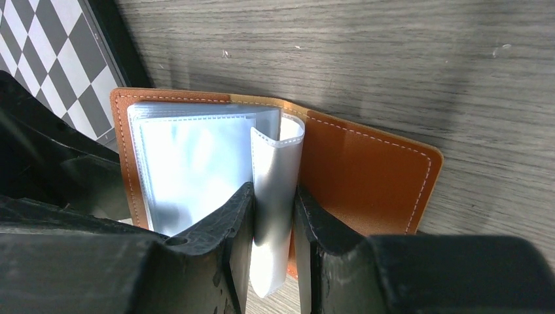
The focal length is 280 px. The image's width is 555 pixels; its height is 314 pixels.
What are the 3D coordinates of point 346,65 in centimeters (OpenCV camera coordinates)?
(2.7, -3.8, 11.5)

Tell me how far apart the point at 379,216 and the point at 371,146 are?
0.108ft

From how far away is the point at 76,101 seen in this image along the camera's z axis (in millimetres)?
236

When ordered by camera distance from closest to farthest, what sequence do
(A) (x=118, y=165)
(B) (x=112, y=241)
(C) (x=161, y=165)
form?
1. (B) (x=112, y=241)
2. (C) (x=161, y=165)
3. (A) (x=118, y=165)

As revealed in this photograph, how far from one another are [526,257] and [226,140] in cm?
11.3

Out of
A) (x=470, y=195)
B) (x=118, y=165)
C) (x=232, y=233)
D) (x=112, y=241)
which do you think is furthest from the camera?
(x=118, y=165)

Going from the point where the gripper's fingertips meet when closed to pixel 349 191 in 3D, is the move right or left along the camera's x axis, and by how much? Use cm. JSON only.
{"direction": "right", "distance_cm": 3.6}

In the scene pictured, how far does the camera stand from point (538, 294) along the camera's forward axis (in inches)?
1.20

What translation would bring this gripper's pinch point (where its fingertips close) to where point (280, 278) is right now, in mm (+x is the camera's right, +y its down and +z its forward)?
(4, 48, 2)

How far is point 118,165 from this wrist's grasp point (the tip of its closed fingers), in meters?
0.09

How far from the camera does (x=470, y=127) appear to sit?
0.319 feet

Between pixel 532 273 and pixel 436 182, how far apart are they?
0.279ft

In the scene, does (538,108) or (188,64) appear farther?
(188,64)

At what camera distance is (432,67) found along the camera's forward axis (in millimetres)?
98

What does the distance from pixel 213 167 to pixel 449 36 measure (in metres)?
0.11

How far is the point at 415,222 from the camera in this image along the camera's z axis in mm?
118

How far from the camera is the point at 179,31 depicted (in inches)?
6.48

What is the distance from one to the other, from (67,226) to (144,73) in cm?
11.3

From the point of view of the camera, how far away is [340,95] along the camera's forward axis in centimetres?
12.1

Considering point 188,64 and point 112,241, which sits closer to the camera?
point 112,241

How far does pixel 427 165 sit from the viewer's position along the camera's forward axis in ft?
0.35

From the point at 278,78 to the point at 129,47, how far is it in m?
0.12

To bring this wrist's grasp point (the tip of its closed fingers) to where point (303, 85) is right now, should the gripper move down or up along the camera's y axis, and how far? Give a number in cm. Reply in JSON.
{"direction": "up", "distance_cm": 5.0}

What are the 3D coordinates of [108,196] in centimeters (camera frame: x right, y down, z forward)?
(-10.0, 2.3, 16.6)

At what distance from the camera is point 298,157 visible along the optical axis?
4.73 inches

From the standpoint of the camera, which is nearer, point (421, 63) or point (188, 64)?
point (421, 63)

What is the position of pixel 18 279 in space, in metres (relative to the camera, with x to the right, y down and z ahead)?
(-0.029, 0.013, 0.031)
